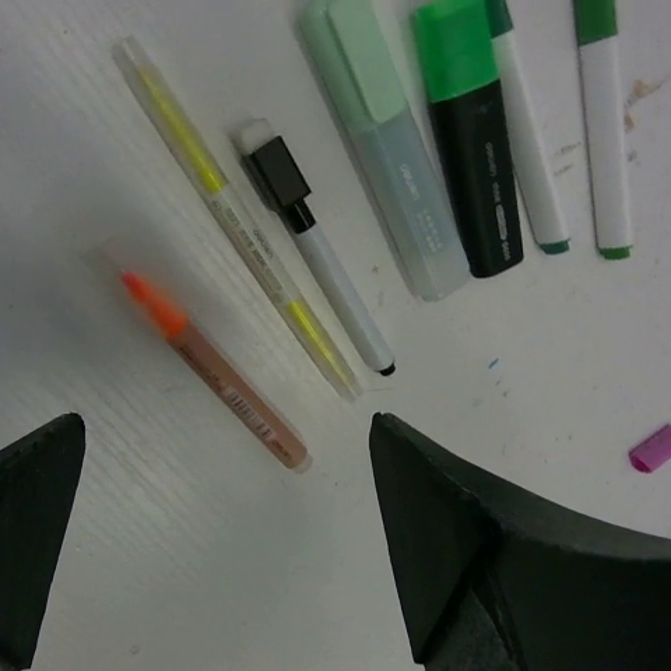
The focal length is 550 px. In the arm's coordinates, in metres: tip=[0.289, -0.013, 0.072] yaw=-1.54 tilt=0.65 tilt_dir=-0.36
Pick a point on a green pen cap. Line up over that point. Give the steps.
Green pen cap: at (452, 28)
Where the gripper would land: (196, 370)
Error right in the picture ≈ 0.090 m
Error up in the picture ≈ 0.119 m
Picture right, in the arm's axes = (cos(yaw), sin(yaw)) = (cos(-1.54), sin(-1.54)) = (0.031, -1.000)
Picture up, in the arm's axes = (-sin(yaw), cos(yaw)) = (1.000, 0.031)
Move = error right · picture right + error up · picture up = 0.090 · (0.031, -1.000) + 0.119 · (1.000, 0.031) = (0.122, -0.086) m
Goal = tip + move = (0.289, -0.013) + (0.122, -0.086) = (0.411, -0.099) m
Length of the move = √(0.122² + (-0.086)²) = 0.149 m
Lined up before moving (within 0.02 m)? 0.149 ≥ 0.02, so no
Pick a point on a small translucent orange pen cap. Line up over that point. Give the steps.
Small translucent orange pen cap: at (165, 313)
Where the gripper would land: (196, 370)
Error right in the picture ≈ -0.011 m
Error up in the picture ≈ 0.021 m
Picture right, in the arm's axes = (cos(yaw), sin(yaw)) = (cos(-1.54), sin(-1.54)) = (0.031, -1.000)
Picture up, in the arm's axes = (-sin(yaw), cos(yaw)) = (1.000, 0.031)
Move = error right · picture right + error up · picture up = -0.011 · (0.031, -1.000) + 0.021 · (1.000, 0.031) = (0.021, 0.012) m
Goal = tip + move = (0.289, -0.013) + (0.021, 0.012) = (0.310, -0.001) m
Length of the move = √(0.021² + 0.012²) = 0.024 m
Lined up before moving (within 0.02 m)? 0.024 ≥ 0.02, so no
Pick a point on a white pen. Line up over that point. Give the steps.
White pen: at (271, 167)
Where the gripper would land: (196, 370)
Error right in the picture ≈ 0.026 m
Error up in the picture ≈ 0.071 m
Picture right, in the arm's axes = (cos(yaw), sin(yaw)) = (cos(-1.54), sin(-1.54)) = (0.031, -1.000)
Picture up, in the arm's axes = (-sin(yaw), cos(yaw)) = (1.000, 0.031)
Move = error right · picture right + error up · picture up = 0.026 · (0.031, -1.000) + 0.071 · (1.000, 0.031) = (0.072, -0.024) m
Goal = tip + move = (0.289, -0.013) + (0.072, -0.024) = (0.361, -0.037) m
Length of the move = √(0.072² + (-0.024)²) = 0.076 m
Lined up before moving (within 0.02 m)? 0.076 ≥ 0.02, so no
